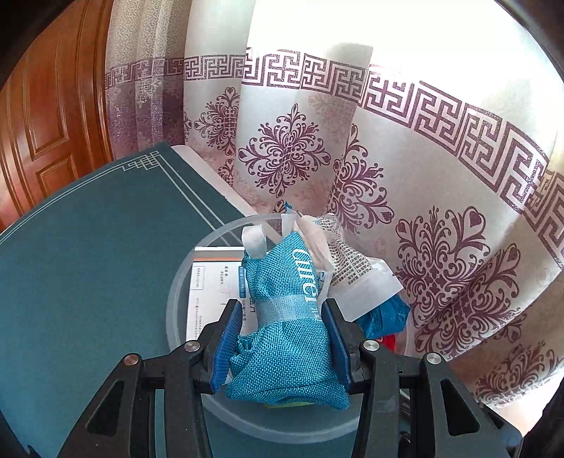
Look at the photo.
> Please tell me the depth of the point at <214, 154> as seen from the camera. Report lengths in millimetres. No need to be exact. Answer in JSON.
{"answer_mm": 406}
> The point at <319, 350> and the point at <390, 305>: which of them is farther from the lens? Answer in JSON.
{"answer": "point at <390, 305>"}
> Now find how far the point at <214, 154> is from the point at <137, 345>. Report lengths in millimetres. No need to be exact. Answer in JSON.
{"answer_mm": 382}
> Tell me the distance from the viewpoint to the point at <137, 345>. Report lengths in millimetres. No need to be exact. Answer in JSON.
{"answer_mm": 150}
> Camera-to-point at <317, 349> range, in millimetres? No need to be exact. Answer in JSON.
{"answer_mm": 87}
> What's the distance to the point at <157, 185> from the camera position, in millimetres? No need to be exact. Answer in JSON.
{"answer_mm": 298}
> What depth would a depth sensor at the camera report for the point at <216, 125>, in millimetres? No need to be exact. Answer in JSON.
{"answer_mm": 360}
